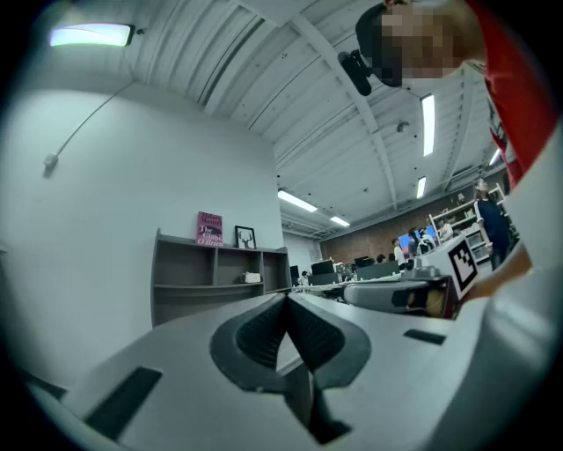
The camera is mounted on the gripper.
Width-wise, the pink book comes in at 151 mm.
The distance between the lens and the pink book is 754 mm.
